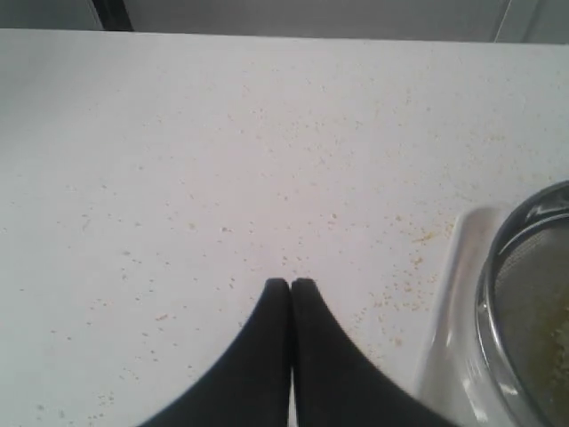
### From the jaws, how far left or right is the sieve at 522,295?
Right 168 mm

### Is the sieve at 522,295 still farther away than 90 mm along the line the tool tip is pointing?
Yes

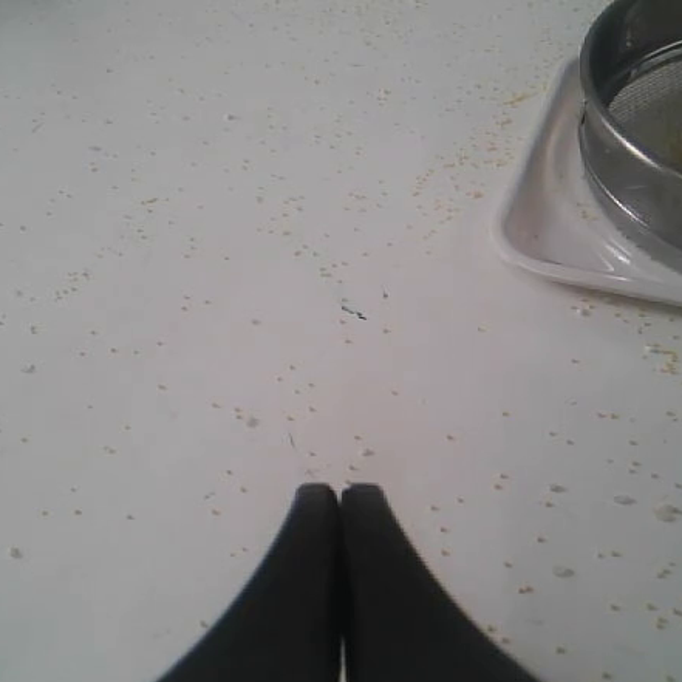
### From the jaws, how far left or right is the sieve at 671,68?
Right 178 mm

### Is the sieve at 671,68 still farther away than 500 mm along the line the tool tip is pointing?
No

